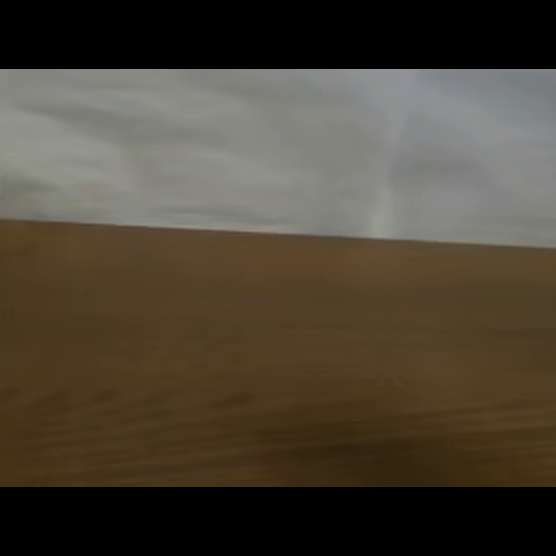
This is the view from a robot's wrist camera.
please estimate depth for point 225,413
The depth is 40.4 cm.
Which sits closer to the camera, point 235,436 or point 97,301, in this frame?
I'd say point 235,436.
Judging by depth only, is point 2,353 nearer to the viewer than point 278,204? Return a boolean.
True
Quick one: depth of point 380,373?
Estimated at 47.8 cm.
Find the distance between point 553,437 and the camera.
About 44.7 cm from the camera.
